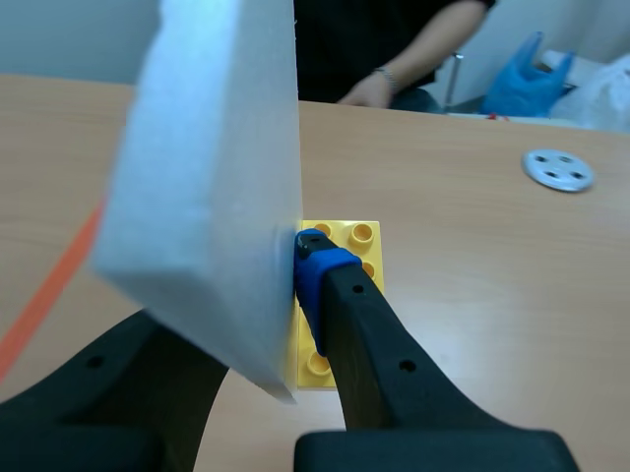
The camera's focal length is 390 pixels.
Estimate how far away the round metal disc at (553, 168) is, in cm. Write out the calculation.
Physical size ≈ 8.0 cm
Edge pixels: (523, 161), (593, 179)
Apparent size = √((593 − 523)² + (179 − 161)²) = 72 px
Depth = focal length × physical size ÷ apparent size = 390 × 8.0 ÷ 72 = 43.3 cm
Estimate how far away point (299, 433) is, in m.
0.25
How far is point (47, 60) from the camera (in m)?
0.85
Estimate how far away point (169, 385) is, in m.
0.08
